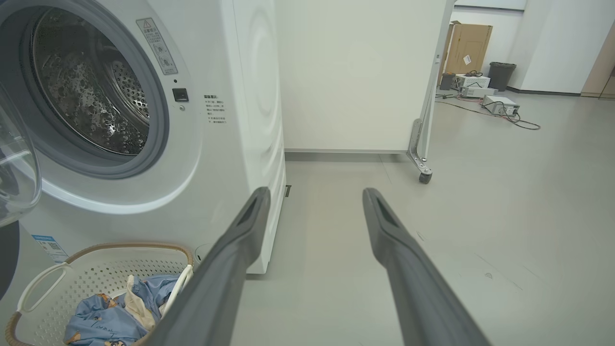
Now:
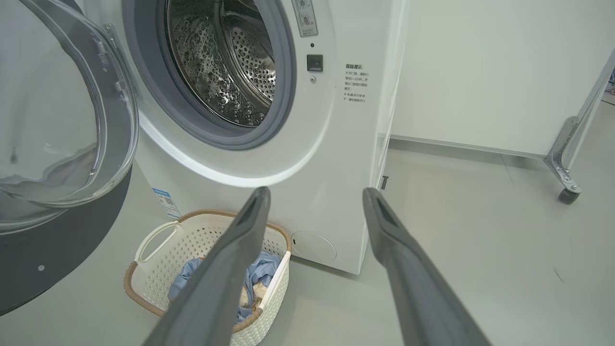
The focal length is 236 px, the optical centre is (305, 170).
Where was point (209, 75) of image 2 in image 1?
[90, 108]
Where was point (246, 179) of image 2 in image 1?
[136, 205]
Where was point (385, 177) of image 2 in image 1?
[288, 186]
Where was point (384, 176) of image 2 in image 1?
[287, 185]
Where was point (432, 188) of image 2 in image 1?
[327, 188]
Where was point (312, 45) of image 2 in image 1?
[175, 81]
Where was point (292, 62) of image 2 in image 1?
[161, 95]
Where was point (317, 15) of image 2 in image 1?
[174, 58]
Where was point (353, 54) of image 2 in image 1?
[208, 87]
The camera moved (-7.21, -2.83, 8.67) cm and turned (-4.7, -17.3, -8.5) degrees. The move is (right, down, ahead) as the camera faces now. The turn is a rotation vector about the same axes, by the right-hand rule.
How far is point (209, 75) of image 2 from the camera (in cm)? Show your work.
In image 1: (90, 108)
Lens distortion: too large to triangulate
Depth ≈ 65.2 cm
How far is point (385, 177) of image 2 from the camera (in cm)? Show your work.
In image 1: (288, 186)
Lens distortion: small
Corrected for the turn = (288, 186) rotated by (4.7, 17.3, 8.5) degrees = (359, 169)
Shift in x = 359 − 385 = -26 px
Pixels from centre = 359 − 305 = 54 px
Depth = (focal length × move right − pixels from centre × move ahead) ÷ shift = (236 × (-7.21) − 54 × 8.67) ÷ (-26) = (-1701.56 − 468.18) ÷ (-26) = -2169.74 ÷ (-26) = 83.5 cm
